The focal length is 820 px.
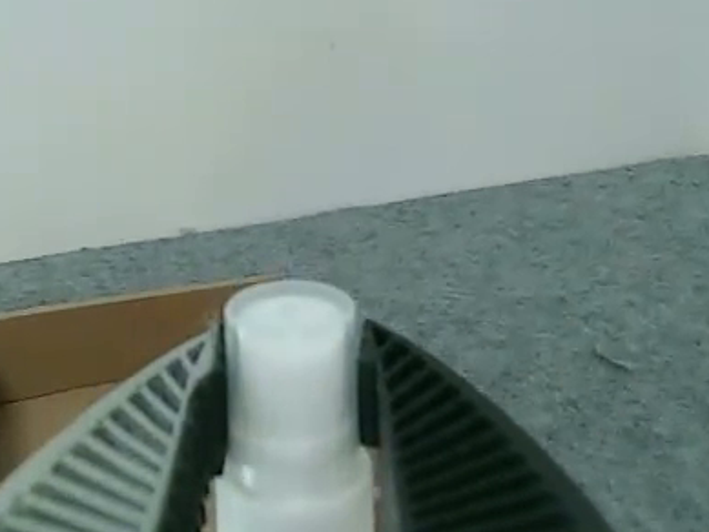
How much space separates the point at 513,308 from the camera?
533 millimetres

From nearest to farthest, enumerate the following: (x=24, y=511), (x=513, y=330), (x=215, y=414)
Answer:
1. (x=24, y=511)
2. (x=215, y=414)
3. (x=513, y=330)

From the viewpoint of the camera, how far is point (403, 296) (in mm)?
535

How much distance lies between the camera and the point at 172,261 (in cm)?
55.1

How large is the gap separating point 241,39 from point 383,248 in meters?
0.172

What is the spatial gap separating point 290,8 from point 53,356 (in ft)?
0.864

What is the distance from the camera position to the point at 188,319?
0.435 metres

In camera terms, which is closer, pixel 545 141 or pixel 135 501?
pixel 135 501

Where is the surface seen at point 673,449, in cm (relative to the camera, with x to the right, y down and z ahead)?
(16.9, 9.6, 45.2)

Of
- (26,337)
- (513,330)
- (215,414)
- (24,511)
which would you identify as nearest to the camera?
(24,511)

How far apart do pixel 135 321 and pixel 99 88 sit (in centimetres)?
16.9

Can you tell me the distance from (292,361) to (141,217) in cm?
47.9

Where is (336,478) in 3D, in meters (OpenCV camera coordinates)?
(-0.003, 0.032, 0.126)

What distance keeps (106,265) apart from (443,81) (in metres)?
0.276

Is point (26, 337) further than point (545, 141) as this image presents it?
No

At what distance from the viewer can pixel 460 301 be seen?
1.756ft

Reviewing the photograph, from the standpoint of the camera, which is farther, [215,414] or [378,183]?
[378,183]

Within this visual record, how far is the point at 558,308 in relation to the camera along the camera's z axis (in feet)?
1.763

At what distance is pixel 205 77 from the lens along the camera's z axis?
1.743 feet

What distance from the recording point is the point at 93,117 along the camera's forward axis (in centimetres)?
51.7

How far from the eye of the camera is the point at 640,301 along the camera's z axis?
1.812 ft

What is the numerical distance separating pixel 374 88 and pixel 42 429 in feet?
1.050

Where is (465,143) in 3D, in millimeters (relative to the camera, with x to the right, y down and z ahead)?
(88, -98, 649)
